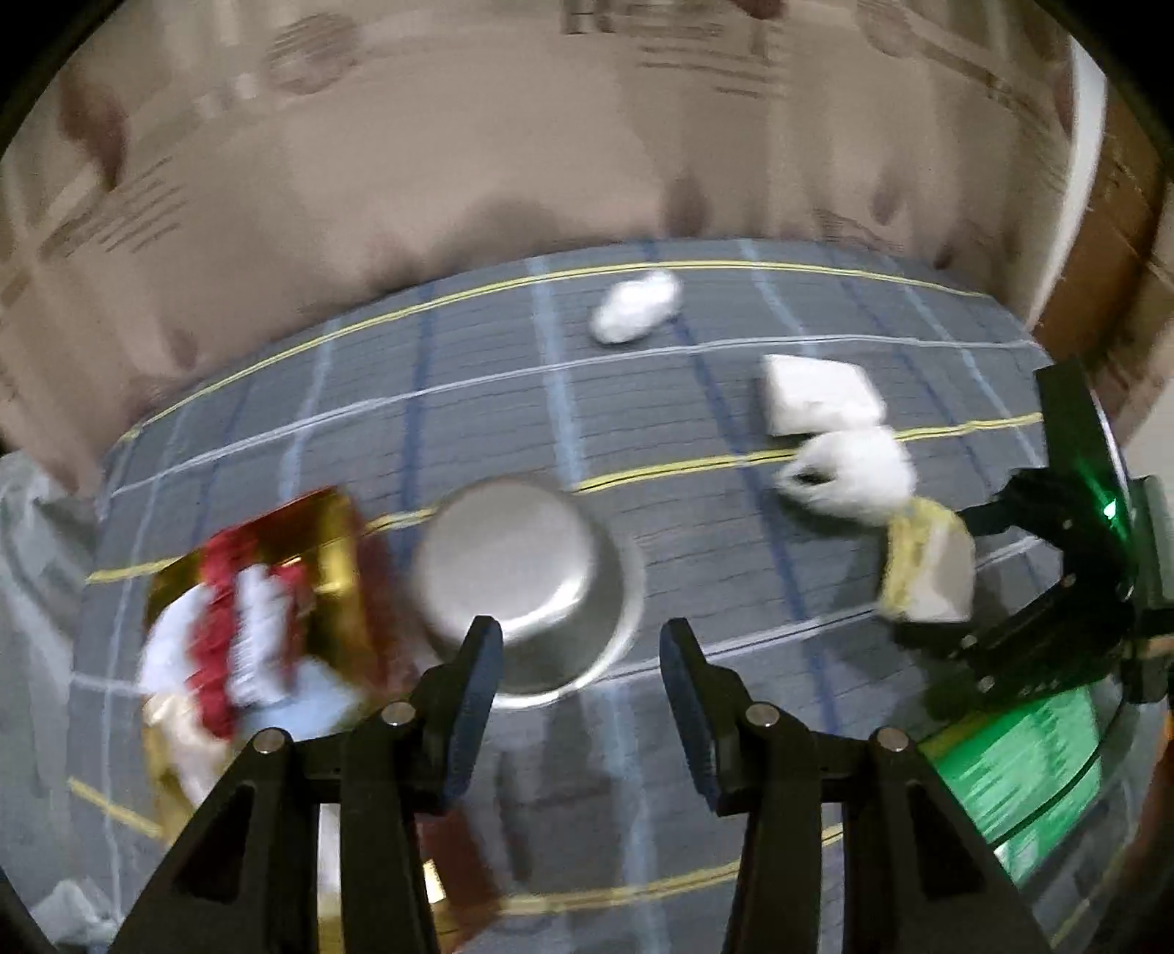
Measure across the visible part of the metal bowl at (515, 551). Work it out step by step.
Physical span ≈ 11.0 cm
Edge pixels: (438, 511), (608, 665)
Span in pixels = √((608 − 438)² + (665 − 511)²) = 229 px
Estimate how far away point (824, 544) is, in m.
0.227
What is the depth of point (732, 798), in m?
0.063
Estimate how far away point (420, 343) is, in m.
0.342
